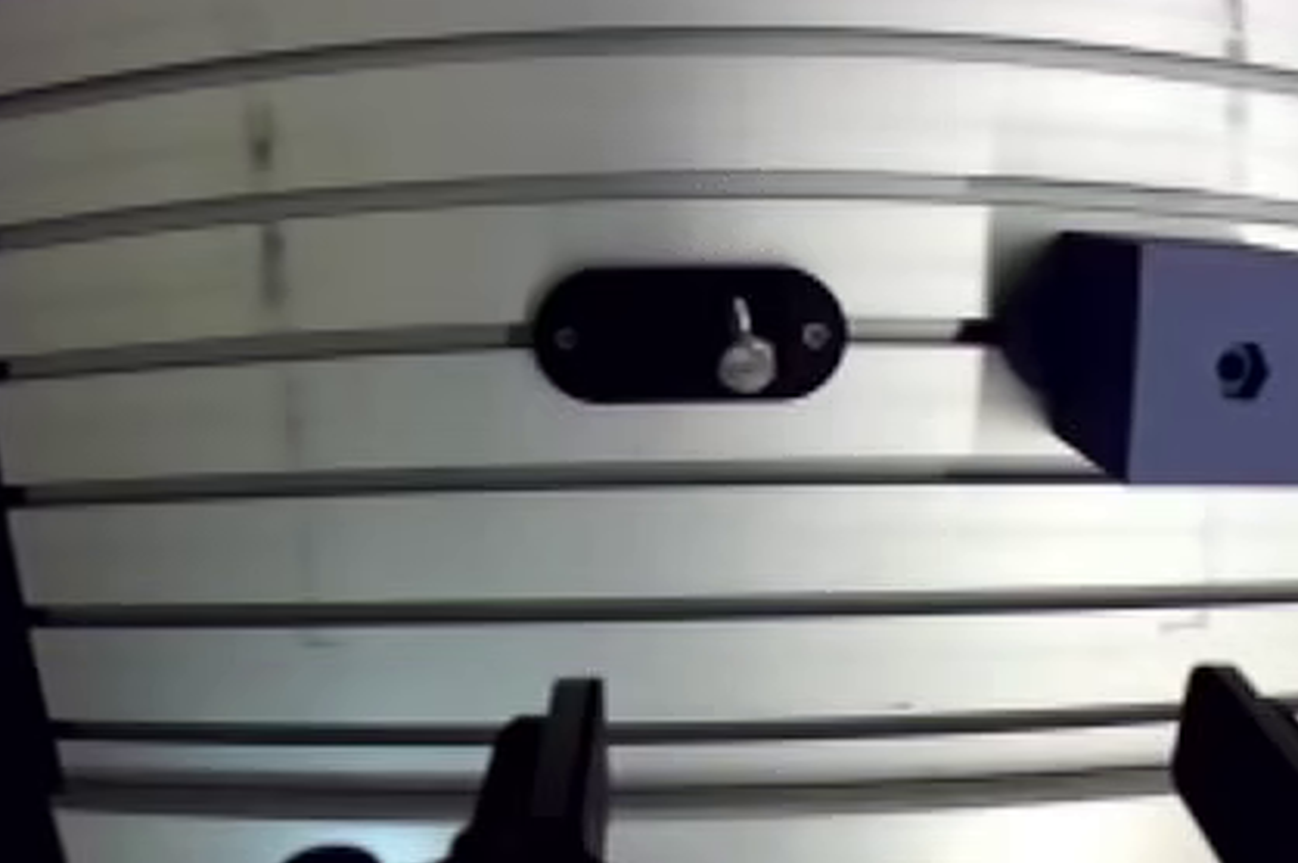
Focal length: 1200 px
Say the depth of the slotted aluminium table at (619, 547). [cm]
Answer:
The slotted aluminium table at (619, 547) sits about 42.4 cm away.
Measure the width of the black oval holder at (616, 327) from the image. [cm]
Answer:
Roughly 4.6 cm.
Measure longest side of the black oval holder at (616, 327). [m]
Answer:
I'd say 0.107 m.
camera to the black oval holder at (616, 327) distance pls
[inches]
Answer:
About 15.3 in.
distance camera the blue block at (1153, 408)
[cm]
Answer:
34.0 cm from the camera.
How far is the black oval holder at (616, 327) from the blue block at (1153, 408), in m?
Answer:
That's roughly 0.174 m.
